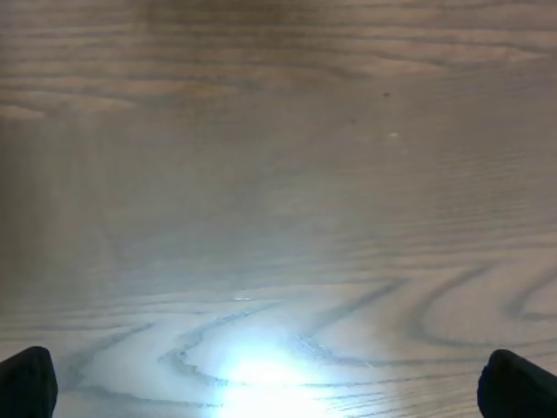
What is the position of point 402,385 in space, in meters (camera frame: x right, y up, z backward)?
(0.109, -0.156, -0.394)

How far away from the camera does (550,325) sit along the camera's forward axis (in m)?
0.41

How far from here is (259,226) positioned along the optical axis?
1.248 feet

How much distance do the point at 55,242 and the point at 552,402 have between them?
366 millimetres

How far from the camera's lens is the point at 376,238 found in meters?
0.39

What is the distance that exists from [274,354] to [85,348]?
15.7cm

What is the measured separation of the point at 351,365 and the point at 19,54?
1.251 feet

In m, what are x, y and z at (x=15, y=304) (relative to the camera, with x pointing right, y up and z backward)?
(-0.215, -0.078, -0.355)

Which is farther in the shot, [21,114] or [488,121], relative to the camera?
[488,121]

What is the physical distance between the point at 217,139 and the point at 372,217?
0.489 ft

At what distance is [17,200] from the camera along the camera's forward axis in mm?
356

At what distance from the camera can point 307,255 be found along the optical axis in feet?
1.26

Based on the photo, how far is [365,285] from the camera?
0.39 metres

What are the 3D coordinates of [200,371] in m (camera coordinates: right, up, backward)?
(-0.066, -0.137, -0.372)

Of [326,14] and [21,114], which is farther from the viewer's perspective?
[326,14]

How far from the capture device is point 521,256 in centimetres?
41.0

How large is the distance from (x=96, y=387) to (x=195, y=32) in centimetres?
30.8

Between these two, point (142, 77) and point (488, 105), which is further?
point (488, 105)

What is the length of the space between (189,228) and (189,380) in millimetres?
127

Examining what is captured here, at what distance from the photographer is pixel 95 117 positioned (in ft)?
1.20

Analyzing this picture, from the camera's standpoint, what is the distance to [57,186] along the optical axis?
1.183 feet
